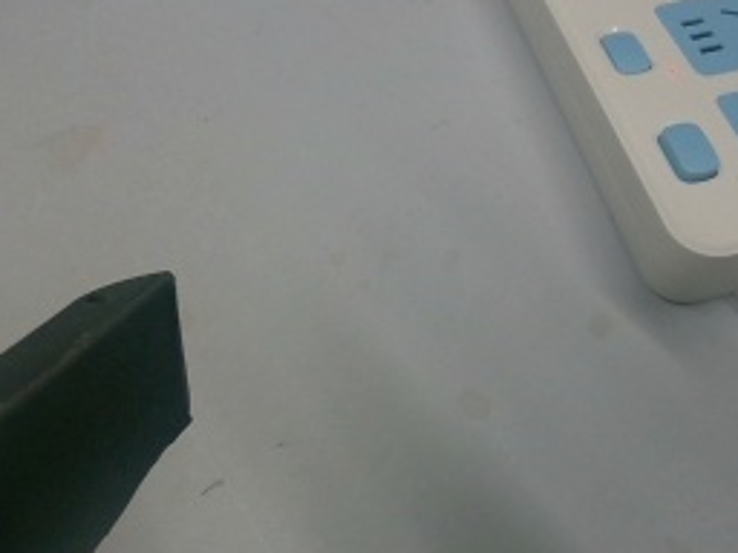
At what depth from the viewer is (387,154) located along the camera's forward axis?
21.2 centimetres

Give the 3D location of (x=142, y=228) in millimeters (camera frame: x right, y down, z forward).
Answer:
(-72, -16, 209)

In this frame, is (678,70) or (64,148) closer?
(678,70)

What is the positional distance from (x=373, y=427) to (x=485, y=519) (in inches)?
1.44

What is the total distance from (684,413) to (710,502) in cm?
2.2

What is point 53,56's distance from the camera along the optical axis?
0.26m

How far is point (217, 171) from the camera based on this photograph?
21.8 centimetres

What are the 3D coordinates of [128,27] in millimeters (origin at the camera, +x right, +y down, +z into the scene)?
(-97, -102, 261)

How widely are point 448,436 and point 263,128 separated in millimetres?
126

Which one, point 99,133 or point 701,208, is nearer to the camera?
point 701,208

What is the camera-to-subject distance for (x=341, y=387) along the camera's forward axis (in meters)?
0.17

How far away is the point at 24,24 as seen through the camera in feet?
0.88

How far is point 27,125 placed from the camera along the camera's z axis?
0.24m

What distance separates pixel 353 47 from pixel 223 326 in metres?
0.12

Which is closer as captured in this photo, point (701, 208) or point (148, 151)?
point (701, 208)

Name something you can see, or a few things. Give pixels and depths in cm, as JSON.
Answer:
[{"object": "power strip", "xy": [699, 96], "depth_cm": 17.1}]

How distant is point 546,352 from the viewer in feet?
0.56

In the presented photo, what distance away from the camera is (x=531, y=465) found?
0.16 meters
